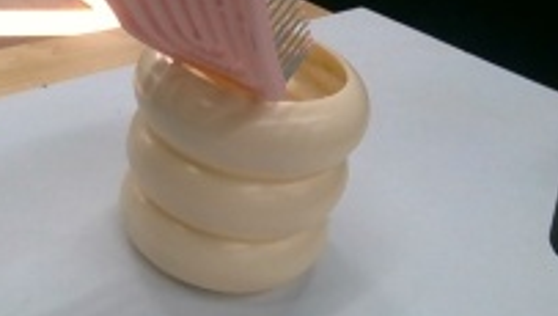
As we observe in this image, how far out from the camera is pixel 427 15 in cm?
120.9

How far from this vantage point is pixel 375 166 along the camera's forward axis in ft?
1.313

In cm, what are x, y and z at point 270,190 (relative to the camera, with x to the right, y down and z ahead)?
(-0.4, 1.3, 24.3)

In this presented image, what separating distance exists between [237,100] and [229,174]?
3.2 centimetres

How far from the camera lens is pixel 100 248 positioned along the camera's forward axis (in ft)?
0.914

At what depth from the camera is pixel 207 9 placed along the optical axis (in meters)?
0.183

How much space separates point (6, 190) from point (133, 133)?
0.088 metres

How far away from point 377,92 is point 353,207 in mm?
162

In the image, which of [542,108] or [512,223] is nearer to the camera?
[512,223]

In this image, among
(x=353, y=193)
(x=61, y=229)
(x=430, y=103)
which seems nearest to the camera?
(x=61, y=229)

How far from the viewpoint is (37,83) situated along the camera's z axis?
1.386ft

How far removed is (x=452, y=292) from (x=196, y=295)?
13.1 centimetres

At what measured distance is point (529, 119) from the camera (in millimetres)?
505

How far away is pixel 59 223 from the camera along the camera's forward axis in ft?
0.935

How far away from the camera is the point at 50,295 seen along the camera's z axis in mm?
250

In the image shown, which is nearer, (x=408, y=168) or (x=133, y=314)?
(x=133, y=314)

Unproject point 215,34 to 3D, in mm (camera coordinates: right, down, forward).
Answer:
(-21, -41, 194)

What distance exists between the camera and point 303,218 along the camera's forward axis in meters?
0.258

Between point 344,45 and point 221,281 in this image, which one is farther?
point 344,45

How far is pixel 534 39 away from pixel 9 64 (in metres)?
0.916

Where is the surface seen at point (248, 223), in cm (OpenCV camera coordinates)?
(-1.3, 2.7, 24.7)

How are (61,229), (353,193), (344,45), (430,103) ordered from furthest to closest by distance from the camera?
(344,45), (430,103), (353,193), (61,229)

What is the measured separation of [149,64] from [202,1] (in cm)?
6.7
